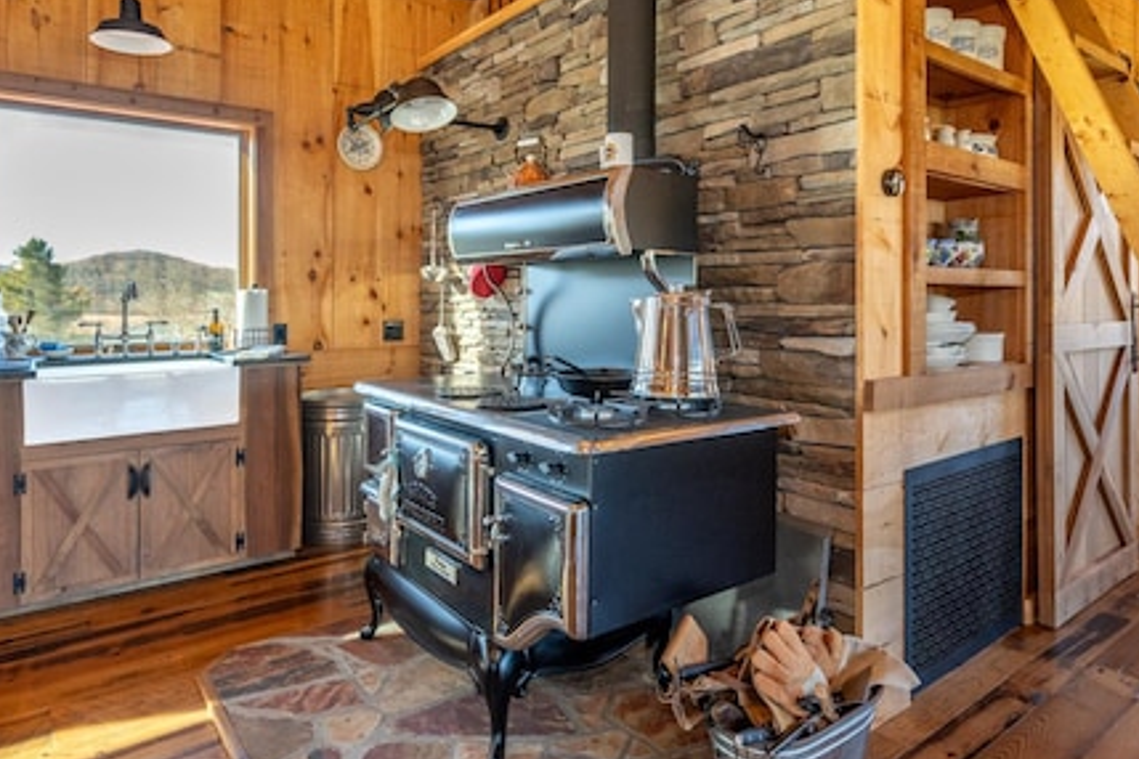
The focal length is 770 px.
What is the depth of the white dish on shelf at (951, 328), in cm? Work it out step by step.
Endpoints: (925, 329), (977, 329)
Real span ≈ 17.1 cm
Apparent span = 977 - 925 = 52 px
Depth = focal length · real span / apparent span = 770 · 17.1 / 52 = 253.2 cm
